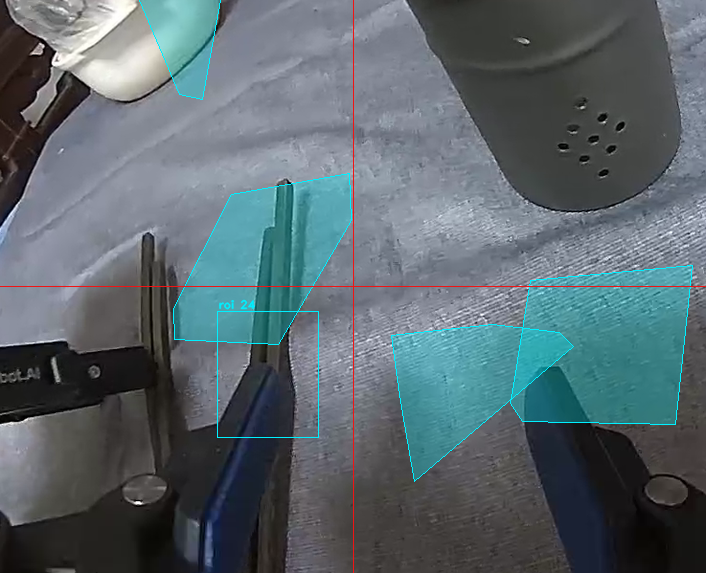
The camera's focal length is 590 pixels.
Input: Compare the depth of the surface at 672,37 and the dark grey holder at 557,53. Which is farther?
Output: surface at 672,37
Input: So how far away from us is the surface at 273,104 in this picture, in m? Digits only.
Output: 0.360
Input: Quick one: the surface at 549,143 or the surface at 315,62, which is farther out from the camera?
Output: surface at 315,62
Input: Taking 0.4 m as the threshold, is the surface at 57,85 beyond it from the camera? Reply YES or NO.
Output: YES
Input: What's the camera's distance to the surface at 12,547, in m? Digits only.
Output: 0.072
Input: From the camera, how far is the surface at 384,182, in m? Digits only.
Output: 0.260
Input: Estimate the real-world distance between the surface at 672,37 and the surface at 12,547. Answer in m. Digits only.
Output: 0.280
